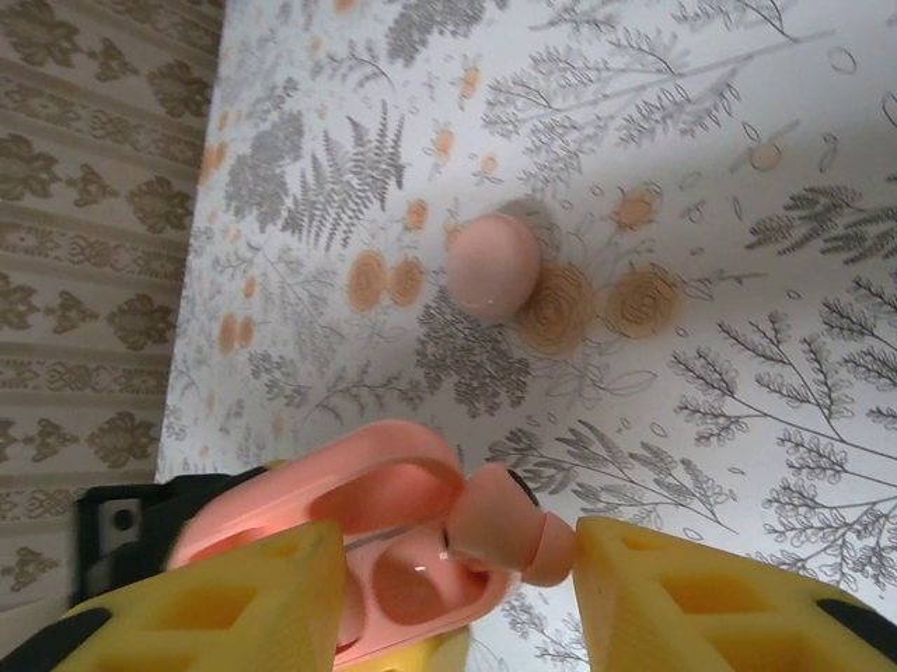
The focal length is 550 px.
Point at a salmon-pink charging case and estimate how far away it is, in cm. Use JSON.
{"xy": [390, 479], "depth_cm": 9.7}
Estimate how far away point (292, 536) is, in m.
0.083
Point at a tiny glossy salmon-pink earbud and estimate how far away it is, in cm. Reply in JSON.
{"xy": [496, 525], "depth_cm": 9.5}
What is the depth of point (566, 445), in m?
0.229
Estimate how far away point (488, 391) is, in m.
0.263
